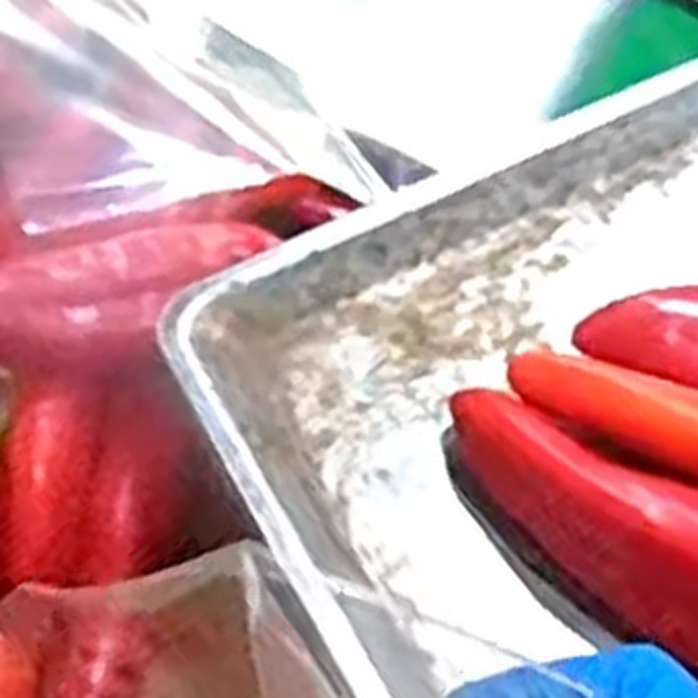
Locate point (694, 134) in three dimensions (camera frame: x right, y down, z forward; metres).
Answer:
(0.126, -0.078, 0.547)

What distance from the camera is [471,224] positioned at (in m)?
0.53

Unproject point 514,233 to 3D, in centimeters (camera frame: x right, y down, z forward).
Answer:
(5.8, -4.1, 52.9)

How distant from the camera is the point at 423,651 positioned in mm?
446

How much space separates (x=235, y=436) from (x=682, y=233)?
0.573 feet

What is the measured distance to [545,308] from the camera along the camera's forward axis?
0.52 meters

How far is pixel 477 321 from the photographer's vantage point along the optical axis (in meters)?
0.51

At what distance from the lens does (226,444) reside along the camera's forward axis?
1.569ft

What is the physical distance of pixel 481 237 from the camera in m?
0.53

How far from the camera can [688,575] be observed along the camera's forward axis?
1.378 ft

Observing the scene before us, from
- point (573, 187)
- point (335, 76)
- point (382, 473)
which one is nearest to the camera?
point (382, 473)

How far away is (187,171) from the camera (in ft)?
1.97

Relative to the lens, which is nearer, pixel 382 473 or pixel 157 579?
pixel 382 473

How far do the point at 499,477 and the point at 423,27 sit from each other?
321 millimetres

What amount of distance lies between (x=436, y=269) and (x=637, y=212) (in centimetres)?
7.6

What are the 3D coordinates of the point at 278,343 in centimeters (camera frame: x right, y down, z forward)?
(-2.3, -0.2, 51.1)

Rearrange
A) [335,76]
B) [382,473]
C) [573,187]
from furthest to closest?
[335,76] → [573,187] → [382,473]

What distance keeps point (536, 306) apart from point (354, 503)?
0.315ft

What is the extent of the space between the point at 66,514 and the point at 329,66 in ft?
0.84

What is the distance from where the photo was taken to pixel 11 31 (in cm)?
59.5

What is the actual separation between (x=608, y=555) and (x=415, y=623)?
0.06 m
